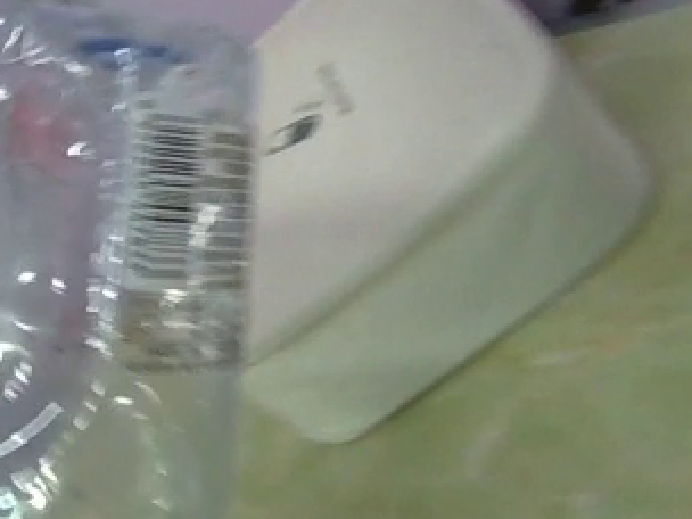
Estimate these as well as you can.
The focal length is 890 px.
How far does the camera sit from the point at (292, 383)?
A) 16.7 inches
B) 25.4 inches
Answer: A) 16.7 inches
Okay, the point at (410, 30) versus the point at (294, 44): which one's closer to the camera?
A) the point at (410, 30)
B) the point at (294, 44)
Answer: A) the point at (410, 30)
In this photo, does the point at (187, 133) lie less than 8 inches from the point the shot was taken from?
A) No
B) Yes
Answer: B) Yes
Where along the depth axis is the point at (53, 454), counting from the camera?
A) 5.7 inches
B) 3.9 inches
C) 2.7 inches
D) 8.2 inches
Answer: A) 5.7 inches
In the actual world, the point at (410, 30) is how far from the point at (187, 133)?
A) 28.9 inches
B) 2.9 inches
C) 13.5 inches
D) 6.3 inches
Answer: C) 13.5 inches
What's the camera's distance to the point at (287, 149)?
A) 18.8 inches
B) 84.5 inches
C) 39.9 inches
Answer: A) 18.8 inches
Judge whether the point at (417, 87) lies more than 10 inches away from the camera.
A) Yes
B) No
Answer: A) Yes
